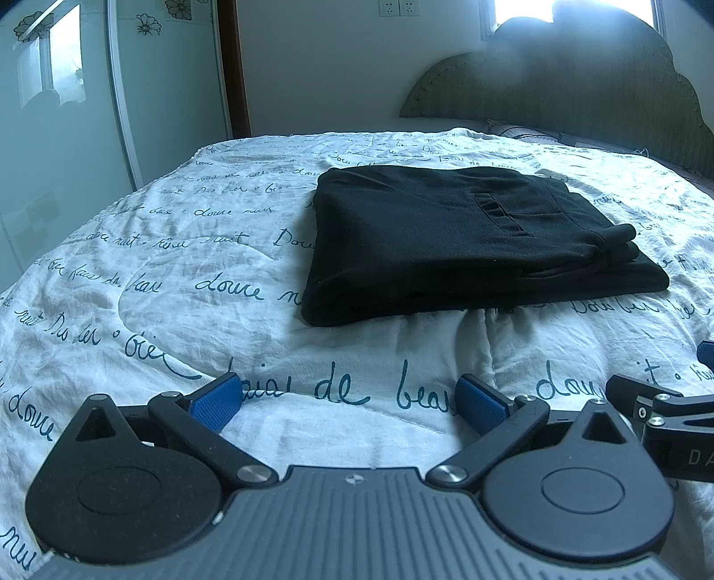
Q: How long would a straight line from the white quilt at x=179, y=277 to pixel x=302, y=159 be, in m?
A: 0.326 m
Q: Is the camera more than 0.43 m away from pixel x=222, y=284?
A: no
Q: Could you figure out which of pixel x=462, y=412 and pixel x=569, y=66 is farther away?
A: pixel x=569, y=66
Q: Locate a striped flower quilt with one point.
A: can't see any striped flower quilt
